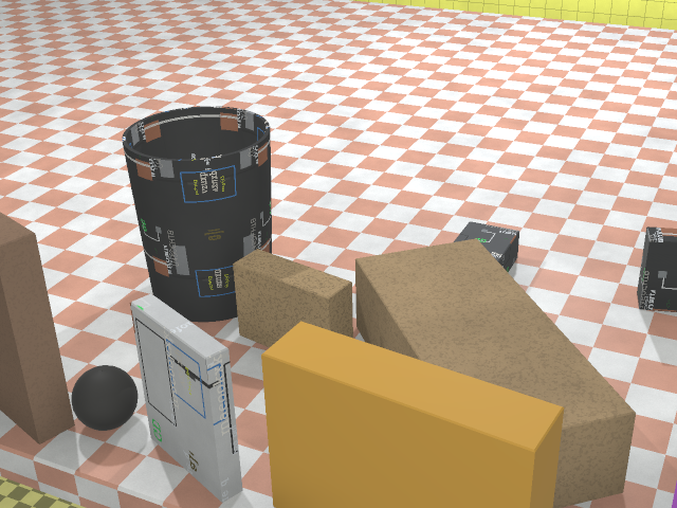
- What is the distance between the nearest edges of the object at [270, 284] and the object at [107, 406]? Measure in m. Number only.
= 0.107
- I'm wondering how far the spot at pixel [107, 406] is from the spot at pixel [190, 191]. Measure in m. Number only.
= 0.167
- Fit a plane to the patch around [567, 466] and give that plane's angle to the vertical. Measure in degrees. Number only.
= 0
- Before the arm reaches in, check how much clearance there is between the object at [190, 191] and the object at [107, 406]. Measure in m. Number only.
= 0.107
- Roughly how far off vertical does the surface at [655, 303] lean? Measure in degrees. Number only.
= 0
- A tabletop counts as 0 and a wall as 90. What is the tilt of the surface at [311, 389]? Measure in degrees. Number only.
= 90
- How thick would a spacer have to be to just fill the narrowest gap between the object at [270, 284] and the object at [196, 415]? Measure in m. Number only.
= 0.109
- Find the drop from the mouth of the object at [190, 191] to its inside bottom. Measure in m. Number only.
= 0.138
